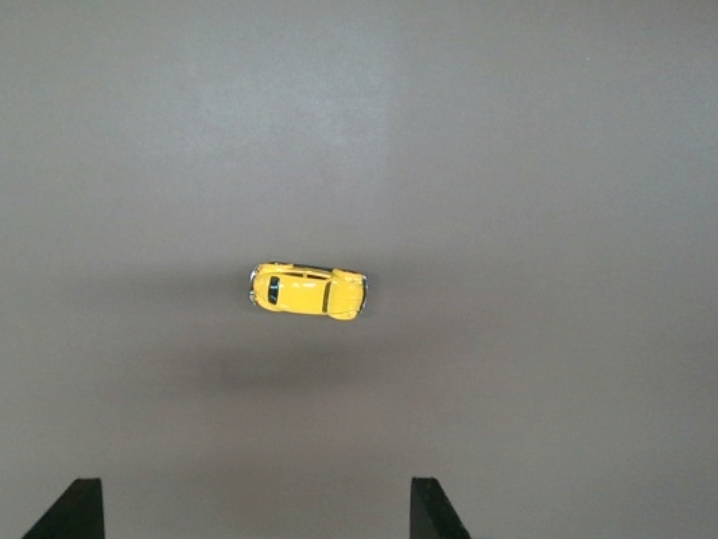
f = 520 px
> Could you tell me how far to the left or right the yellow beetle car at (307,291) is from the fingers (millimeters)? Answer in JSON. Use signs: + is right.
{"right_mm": 25}
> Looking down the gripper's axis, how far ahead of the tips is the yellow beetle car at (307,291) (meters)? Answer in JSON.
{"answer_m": 0.326}
